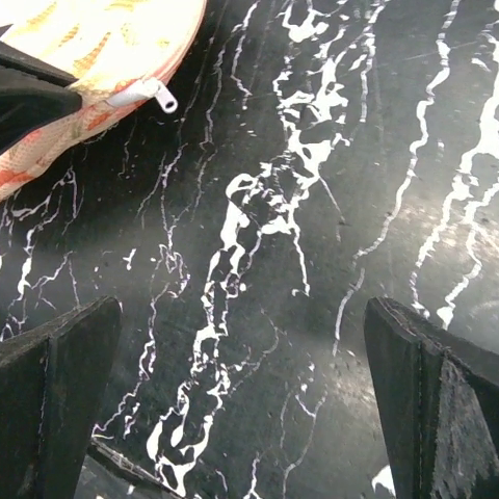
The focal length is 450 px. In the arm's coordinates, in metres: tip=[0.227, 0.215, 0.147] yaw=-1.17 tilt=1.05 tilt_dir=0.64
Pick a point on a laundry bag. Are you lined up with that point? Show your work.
Laundry bag: at (116, 42)
Where the gripper would land, going straight down: (332, 307)
Error right in the picture ≈ -0.084 m
Error up in the picture ≈ 0.133 m
Picture right, in the arm's axes = (cos(yaw), sin(yaw)) = (cos(-1.17), sin(-1.17)) = (0.390, -0.921)
Picture up, in the arm's axes = (-sin(yaw), cos(yaw)) = (0.921, 0.390)
Move = error right × picture right + error up × picture up = -0.084 × (0.390, -0.921) + 0.133 × (0.921, 0.390) = (0.090, 0.129) m
Goal = tip + move = (0.227, 0.215) + (0.090, 0.129) = (0.317, 0.344) m
Distance to move = √(0.090² + 0.129²) = 0.157 m
Lined up (within 0.02 m)? 0.157 ≥ 0.02, so no
